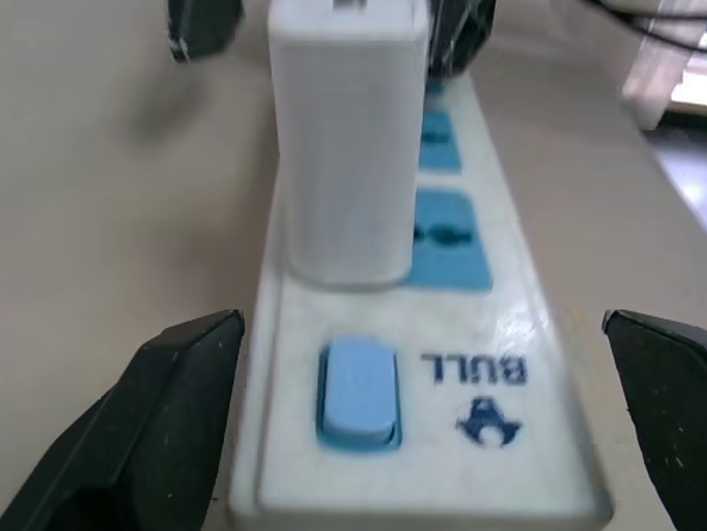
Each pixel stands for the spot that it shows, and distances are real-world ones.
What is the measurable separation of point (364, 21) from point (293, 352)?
53 millimetres

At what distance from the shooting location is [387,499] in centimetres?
7.8

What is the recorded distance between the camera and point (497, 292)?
112mm

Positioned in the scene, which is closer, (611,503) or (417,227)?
(611,503)

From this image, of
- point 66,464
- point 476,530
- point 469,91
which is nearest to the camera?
point 66,464

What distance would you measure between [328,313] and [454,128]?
8.1 centimetres

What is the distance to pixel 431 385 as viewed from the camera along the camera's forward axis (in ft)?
0.305

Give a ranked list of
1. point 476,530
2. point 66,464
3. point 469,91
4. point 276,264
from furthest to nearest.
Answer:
point 469,91, point 276,264, point 476,530, point 66,464

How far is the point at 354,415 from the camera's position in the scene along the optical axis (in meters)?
0.083

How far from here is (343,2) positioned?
0.286ft

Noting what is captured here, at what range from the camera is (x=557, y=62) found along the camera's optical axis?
0.931ft

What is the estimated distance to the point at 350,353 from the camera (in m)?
0.092

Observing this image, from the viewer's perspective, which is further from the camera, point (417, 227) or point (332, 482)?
point (417, 227)

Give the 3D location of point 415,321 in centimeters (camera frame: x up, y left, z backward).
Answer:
(-1.1, -1.2, -10.3)

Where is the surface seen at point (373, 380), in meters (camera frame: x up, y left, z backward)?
(-0.019, -0.003, -0.088)

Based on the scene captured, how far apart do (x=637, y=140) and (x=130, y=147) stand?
20.2cm

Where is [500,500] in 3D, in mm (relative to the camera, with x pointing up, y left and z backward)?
(-35, -22, -79)

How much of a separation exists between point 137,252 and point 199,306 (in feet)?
0.085

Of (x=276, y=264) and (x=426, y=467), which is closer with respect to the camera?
(x=426, y=467)

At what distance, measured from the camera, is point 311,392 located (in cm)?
8.9

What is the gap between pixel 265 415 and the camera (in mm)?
85

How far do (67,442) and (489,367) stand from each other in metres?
0.066

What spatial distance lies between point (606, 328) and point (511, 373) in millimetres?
23
